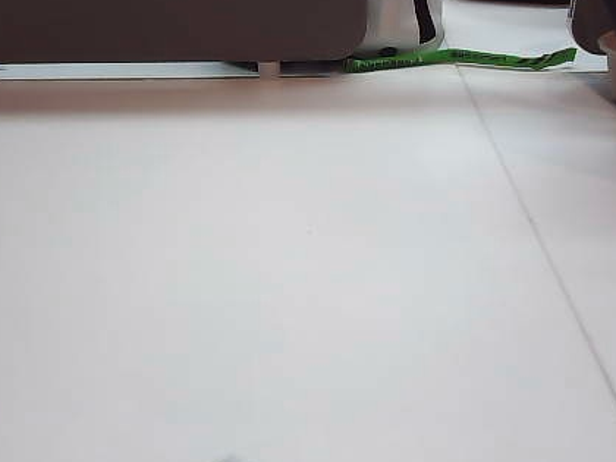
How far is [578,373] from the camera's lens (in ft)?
1.06

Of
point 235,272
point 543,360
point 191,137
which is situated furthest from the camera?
point 191,137

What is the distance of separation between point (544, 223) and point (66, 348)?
11.92 inches

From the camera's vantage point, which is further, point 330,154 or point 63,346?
point 330,154

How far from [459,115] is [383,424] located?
0.38m

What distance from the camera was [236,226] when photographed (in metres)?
0.45

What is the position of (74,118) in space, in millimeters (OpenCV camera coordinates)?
(-221, -107, 624)

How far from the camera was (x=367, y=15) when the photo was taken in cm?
67.2

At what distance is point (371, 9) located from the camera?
0.70m

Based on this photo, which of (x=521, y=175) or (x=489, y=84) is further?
(x=489, y=84)

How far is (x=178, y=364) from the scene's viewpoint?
0.33 metres

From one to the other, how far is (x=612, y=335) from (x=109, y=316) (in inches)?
10.43

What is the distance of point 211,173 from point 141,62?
0.25 m

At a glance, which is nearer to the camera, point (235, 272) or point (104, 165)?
point (235, 272)

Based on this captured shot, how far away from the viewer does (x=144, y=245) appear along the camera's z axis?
42.8cm

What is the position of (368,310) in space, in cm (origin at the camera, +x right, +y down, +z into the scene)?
(3.3, 4.3, 36.7)

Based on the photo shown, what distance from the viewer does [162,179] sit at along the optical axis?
509mm

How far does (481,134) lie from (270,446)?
0.37 m

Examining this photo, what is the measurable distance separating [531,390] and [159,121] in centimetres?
42.1

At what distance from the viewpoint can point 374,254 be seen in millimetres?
414

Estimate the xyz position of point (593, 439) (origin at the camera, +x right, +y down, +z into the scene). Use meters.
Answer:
(0.120, 0.088, 0.290)

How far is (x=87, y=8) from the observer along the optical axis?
2.177ft

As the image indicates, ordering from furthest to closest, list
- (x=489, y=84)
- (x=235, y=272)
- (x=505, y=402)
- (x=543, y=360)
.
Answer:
(x=489, y=84) > (x=235, y=272) > (x=543, y=360) > (x=505, y=402)
